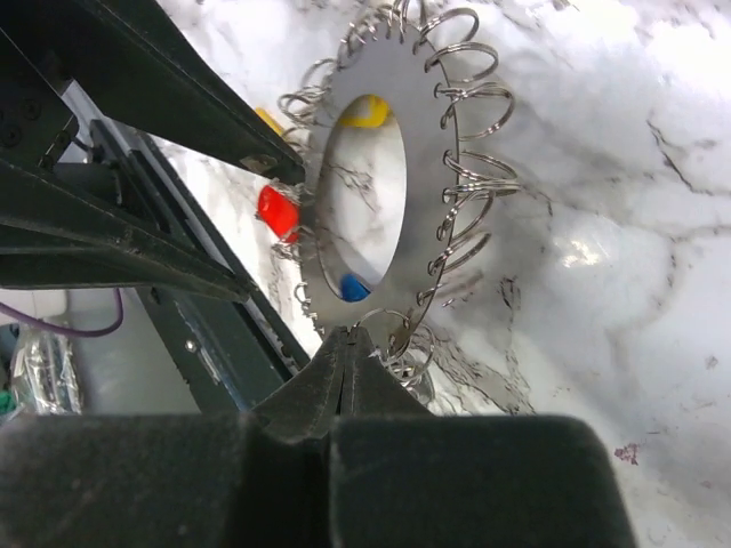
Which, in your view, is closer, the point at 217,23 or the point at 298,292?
the point at 298,292

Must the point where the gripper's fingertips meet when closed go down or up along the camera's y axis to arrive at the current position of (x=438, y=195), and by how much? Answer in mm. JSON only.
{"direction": "up", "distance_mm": 46}

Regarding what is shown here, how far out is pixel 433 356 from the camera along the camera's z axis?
20.9 centimetres

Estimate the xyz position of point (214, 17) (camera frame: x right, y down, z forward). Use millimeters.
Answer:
(-104, -174, 298)

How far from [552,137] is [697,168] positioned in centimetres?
4.5

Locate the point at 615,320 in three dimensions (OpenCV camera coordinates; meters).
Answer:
(0.084, 0.015, 0.151)

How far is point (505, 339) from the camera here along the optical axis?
18.1 cm

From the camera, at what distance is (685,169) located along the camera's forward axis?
0.132 metres

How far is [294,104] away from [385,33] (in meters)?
0.095

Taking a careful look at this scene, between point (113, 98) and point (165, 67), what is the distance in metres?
0.035

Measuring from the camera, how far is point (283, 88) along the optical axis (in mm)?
257

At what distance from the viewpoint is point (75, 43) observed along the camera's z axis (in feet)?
0.384

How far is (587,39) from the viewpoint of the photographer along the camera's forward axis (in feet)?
0.475

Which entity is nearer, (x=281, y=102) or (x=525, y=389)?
(x=525, y=389)

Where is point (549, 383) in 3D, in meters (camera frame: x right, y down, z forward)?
(0.069, 0.041, 0.171)

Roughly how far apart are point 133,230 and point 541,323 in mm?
140

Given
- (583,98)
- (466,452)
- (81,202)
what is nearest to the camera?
(466,452)

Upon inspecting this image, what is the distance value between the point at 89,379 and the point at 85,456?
2.527ft

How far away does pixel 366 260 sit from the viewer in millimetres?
230

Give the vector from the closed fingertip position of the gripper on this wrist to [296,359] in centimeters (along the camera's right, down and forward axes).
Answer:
(-4.1, 3.5, 14.6)

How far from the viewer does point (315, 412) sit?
7.8cm

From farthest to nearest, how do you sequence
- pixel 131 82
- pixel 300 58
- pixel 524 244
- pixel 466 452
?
pixel 300 58
pixel 524 244
pixel 131 82
pixel 466 452

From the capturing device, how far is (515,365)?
0.590 feet

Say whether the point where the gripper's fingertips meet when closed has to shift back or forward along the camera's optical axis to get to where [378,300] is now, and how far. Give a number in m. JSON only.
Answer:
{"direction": "forward", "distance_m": 0.025}

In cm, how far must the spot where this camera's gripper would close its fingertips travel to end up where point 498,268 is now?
6.9

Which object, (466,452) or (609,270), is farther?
(609,270)

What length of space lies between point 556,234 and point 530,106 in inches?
1.85
